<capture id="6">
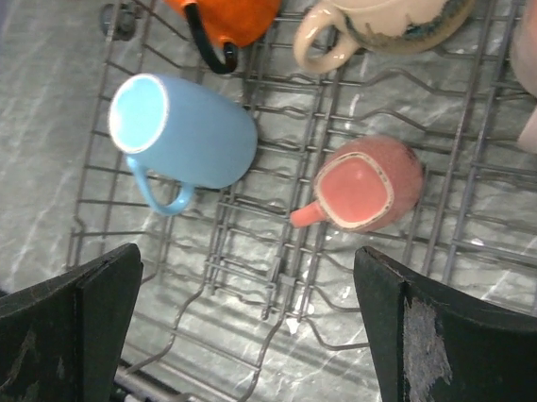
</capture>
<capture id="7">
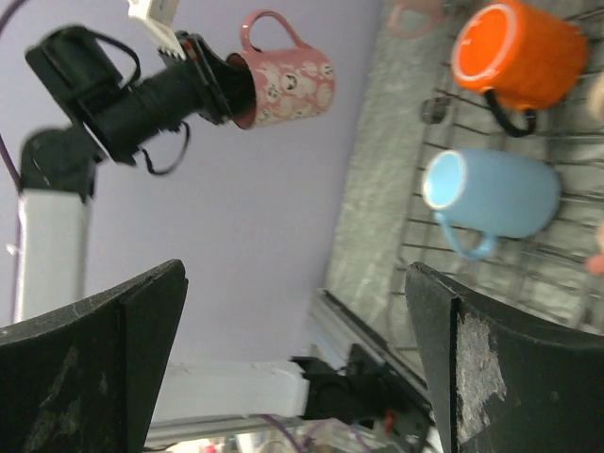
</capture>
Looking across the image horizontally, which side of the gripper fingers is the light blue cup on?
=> Right
